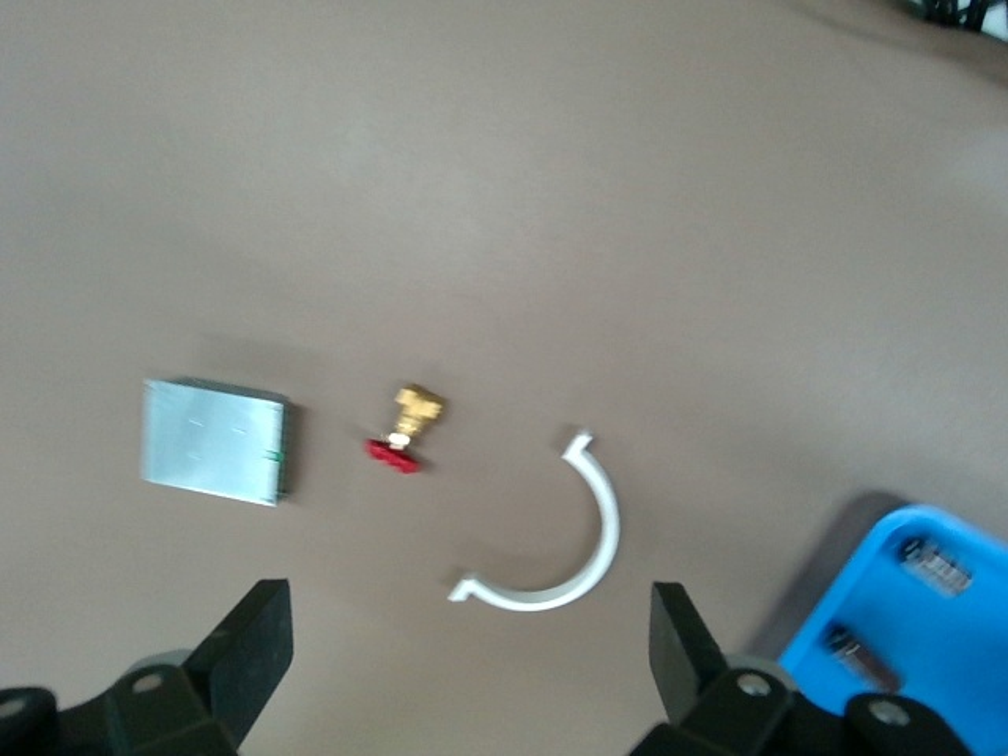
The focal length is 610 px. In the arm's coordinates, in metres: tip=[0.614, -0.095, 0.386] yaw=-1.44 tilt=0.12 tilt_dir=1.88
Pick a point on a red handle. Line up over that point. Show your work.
Red handle: pixel (392, 457)
Going straight down, the gripper lands at: (550, 406)
Offset right in the image ≈ -0.135 m
Offset up in the image ≈ -0.040 m
Image right, in the arm's axes = (cos(yaw), sin(yaw)) = (cos(-1.44), sin(-1.44)) = (0.130, -0.991)
Image up, in the arm's axes = (-sin(yaw), cos(yaw)) = (0.991, 0.130)
Move = offset right × image right + offset up × image up = -0.135 × (0.130, -0.991) + (-0.040) × (0.991, 0.130) = (-0.057, 0.129) m
Goal = tip + move = (0.614, -0.095) + (-0.057, 0.129) = (0.557, 0.034) m
Length of the move = √((-0.057)² + 0.129²) = 0.141 m
Lined up to begin with (within 0.02 m)? 0.141 ≥ 0.02, so no
